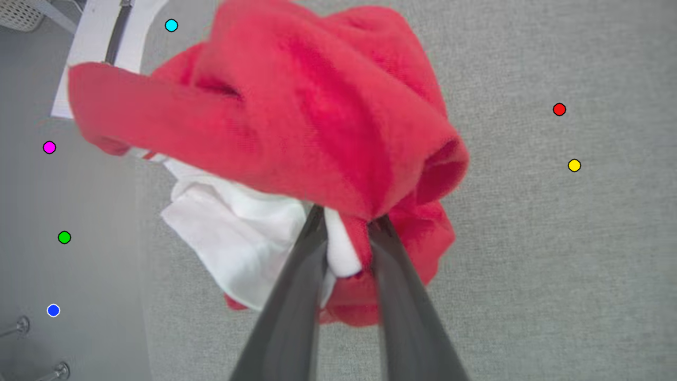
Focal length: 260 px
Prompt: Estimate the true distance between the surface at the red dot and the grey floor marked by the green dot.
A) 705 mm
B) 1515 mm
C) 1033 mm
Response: C

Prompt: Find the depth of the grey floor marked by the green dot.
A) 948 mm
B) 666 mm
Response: B

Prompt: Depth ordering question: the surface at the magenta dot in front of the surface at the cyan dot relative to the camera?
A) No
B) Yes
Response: A

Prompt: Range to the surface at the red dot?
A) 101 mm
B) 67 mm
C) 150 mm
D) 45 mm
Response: C

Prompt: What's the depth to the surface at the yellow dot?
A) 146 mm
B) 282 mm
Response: A

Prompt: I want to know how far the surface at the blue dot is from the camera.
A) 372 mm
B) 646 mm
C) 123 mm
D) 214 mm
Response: B

